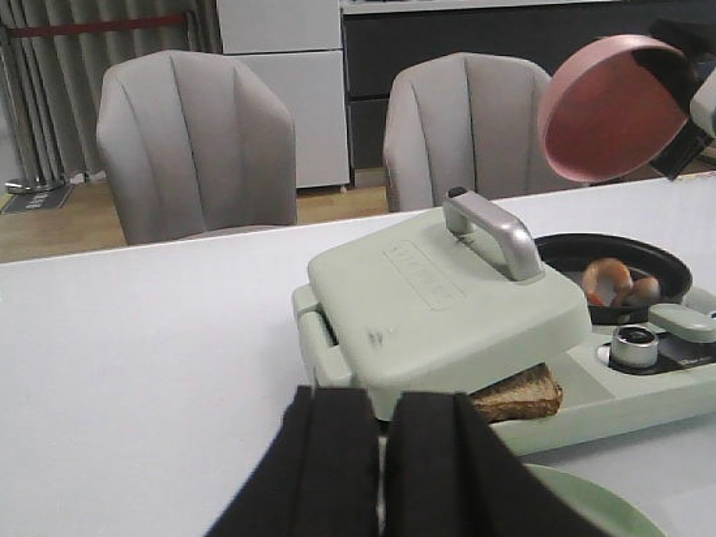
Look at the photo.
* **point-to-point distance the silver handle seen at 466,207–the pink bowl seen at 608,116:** 13.3 cm
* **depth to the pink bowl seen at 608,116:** 51.0 cm
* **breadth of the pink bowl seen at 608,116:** 10.5 cm
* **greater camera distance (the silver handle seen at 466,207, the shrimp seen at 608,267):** the shrimp
